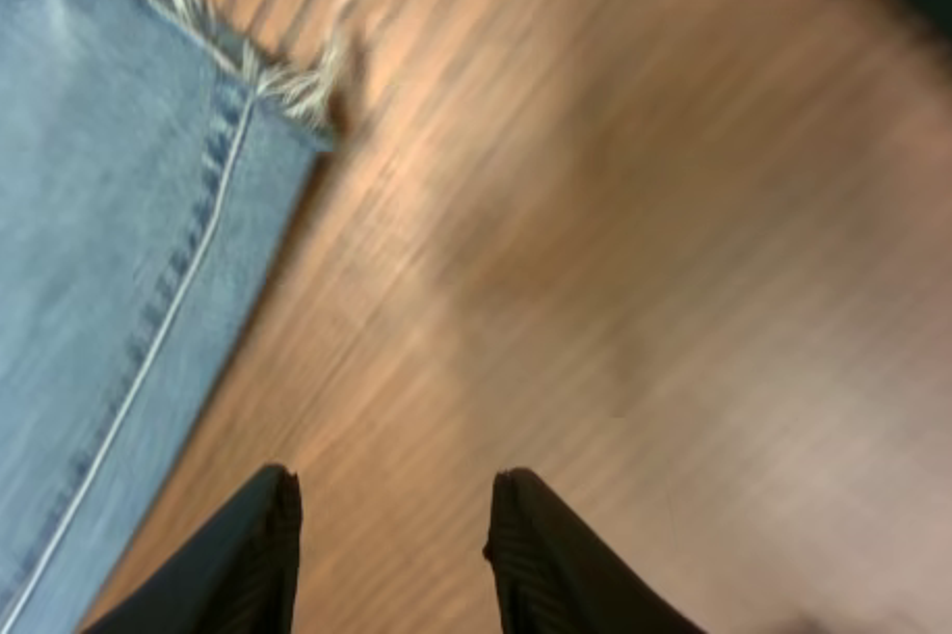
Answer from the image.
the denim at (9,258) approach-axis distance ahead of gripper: 11.7 centimetres
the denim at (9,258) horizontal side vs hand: left
